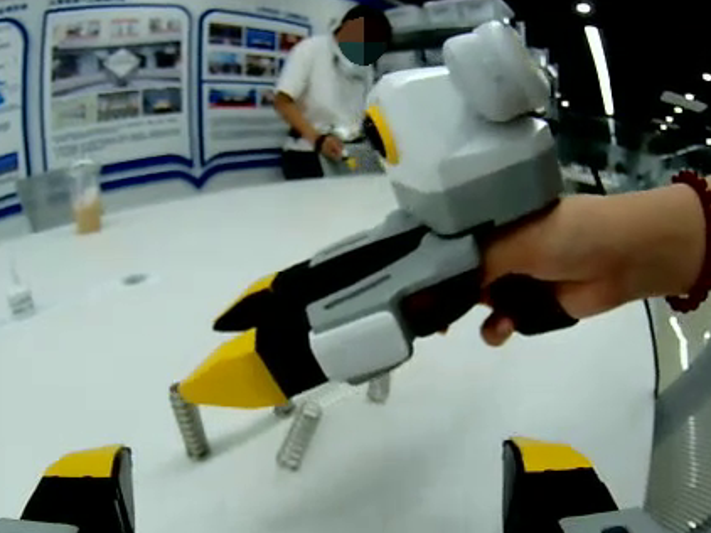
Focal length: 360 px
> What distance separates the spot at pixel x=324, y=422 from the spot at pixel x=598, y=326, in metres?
I get 0.357 metres.
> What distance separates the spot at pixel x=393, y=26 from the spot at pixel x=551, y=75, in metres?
I get 1.758 metres.
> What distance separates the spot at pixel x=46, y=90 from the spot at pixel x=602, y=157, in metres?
I get 6.488 metres.
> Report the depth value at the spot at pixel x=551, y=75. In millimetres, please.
2831 millimetres, roughly.
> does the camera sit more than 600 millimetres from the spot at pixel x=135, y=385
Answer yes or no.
No.
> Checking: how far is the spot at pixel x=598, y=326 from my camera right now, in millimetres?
It's 369 millimetres away.
